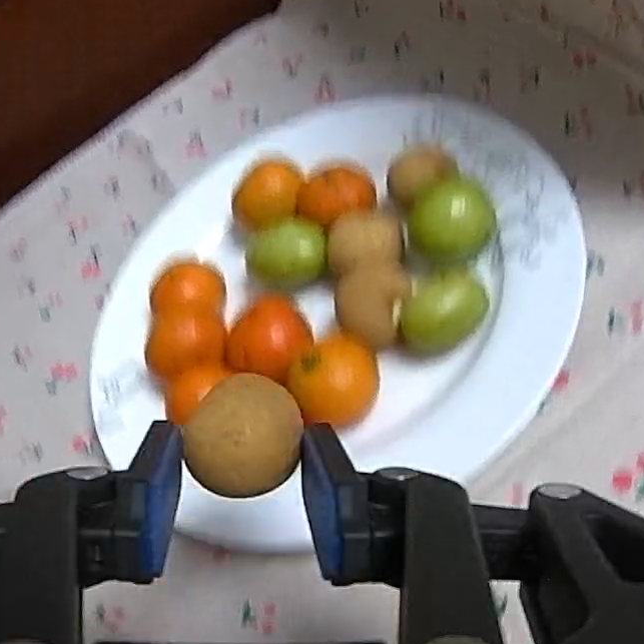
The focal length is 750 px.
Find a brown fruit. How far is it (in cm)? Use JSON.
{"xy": [238, 439], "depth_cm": 14.0}
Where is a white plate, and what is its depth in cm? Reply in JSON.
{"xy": [445, 416], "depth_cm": 22.8}
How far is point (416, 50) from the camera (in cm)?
35.8
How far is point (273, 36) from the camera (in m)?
0.43
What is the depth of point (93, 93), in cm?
46.8
